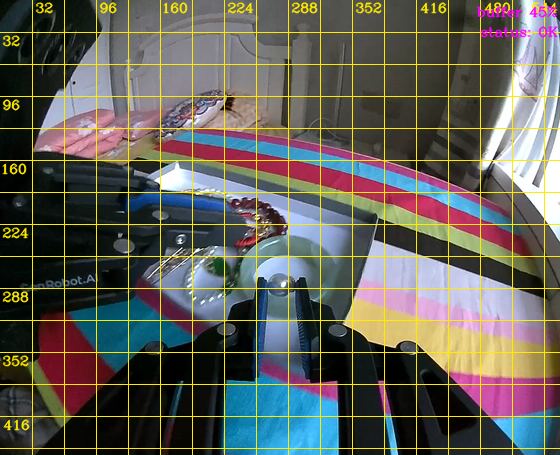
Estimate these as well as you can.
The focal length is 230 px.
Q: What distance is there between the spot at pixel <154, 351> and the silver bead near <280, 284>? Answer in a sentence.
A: My estimate is 7.9 cm.
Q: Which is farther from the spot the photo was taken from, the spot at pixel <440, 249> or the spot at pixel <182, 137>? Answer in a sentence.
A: The spot at pixel <182, 137>, it's more distant.
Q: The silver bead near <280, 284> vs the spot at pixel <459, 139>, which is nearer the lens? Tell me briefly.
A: The silver bead near <280, 284>.
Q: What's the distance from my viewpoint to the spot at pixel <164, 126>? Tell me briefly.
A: Depth: 86.3 cm.
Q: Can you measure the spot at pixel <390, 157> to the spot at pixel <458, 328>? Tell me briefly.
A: Approximately 86.9 cm.
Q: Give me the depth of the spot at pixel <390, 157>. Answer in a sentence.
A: The camera is 86.6 cm from the spot at pixel <390, 157>.
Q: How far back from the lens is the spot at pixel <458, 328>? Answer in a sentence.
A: The depth is 15.0 cm.
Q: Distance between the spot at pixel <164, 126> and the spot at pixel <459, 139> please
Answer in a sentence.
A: They're about 114.9 cm apart.
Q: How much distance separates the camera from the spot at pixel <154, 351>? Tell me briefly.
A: 6.3 cm or so.
